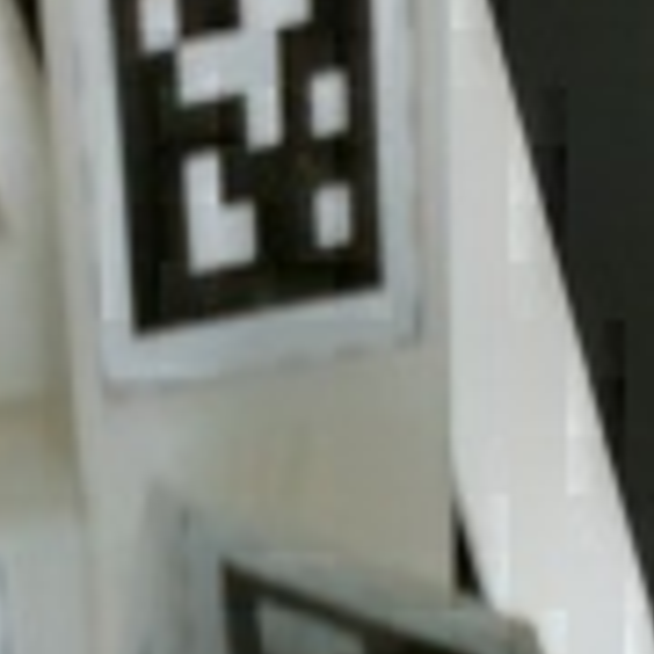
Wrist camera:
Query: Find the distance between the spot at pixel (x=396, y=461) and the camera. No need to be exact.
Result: 9 cm
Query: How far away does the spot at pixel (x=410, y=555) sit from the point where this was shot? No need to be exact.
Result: 10 cm
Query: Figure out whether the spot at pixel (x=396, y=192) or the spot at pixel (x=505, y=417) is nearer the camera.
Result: The spot at pixel (x=396, y=192)
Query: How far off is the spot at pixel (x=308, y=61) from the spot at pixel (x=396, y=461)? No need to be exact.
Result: 2 cm
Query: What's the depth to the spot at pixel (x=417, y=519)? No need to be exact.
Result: 9 cm
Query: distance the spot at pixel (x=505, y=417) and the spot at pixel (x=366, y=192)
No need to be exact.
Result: 9 cm
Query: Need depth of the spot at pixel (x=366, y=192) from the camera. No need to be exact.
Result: 9 cm
